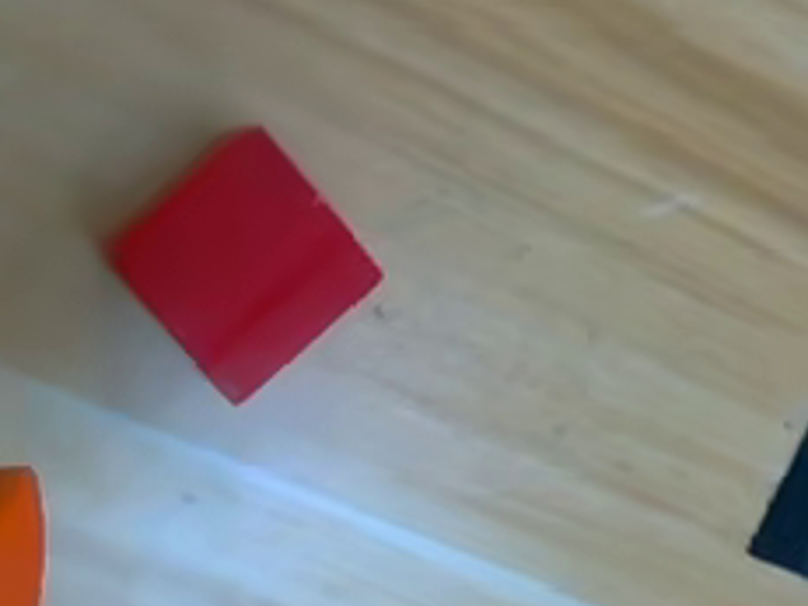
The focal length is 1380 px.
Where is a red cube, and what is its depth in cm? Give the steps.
Pixel: (239, 260)
Edges: (175, 183), (313, 342)
Span in the image = √((313 - 175)² + (342 - 183)²) = 211 px
True span ≈ 4.3 cm
Distance from the camera = focal length × true span / span in the image = 1380 × 4.3 / 211 = 28.1 cm
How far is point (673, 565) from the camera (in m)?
0.344
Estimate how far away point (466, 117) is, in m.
0.314
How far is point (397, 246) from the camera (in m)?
0.315
